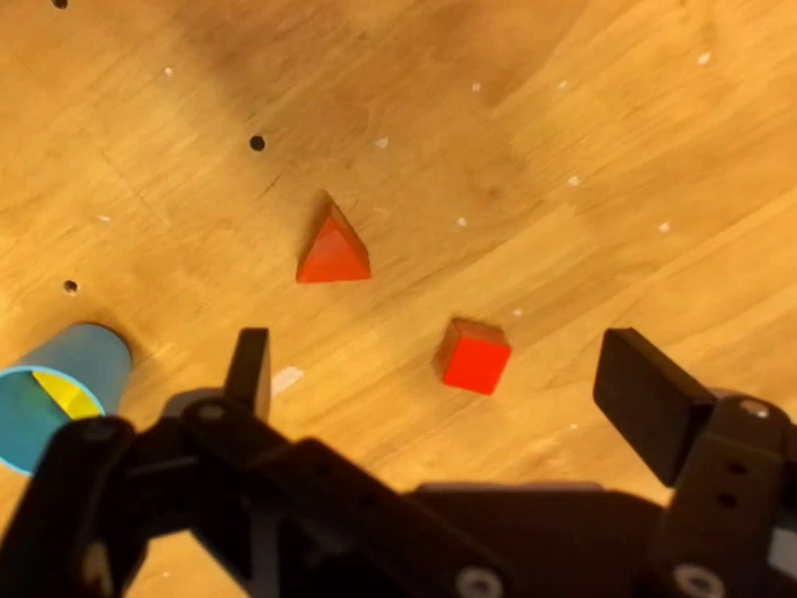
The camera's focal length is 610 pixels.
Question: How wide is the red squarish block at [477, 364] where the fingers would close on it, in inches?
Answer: 1.8 inches.

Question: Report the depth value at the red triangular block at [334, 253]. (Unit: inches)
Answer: 15.0 inches.

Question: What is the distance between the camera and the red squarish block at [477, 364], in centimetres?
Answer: 42.3 centimetres.

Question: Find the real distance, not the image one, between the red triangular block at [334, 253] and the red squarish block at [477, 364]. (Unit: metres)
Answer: 0.131 metres.

